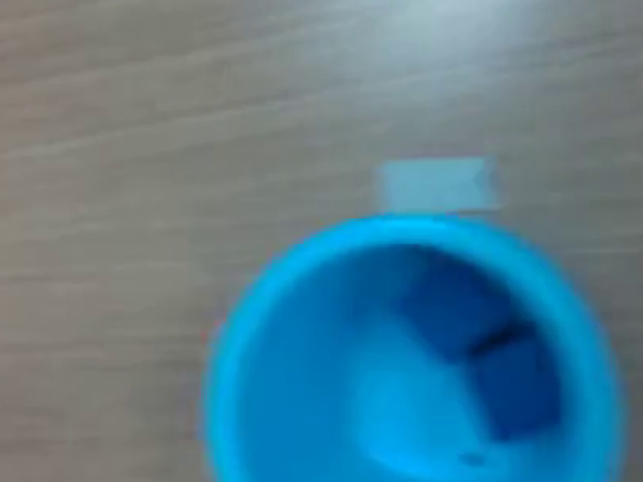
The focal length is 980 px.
Say the depth of the spot at (497, 388).
[A] 14.8 cm
[B] 27.2 cm
Answer:
B
what's the real distance the spot at (462, 407) to the spot at (237, 298)
[A] 8.2 cm
[B] 16.1 cm
Answer:
A
How far from the camera would you say the spot at (339, 429) is?
[A] 30.2 cm
[B] 14.2 cm
Answer:
A
Depth estimate for the spot at (237, 298), please.
[A] 147.7 cm
[B] 69.4 cm
[C] 32.7 cm
Answer:
C
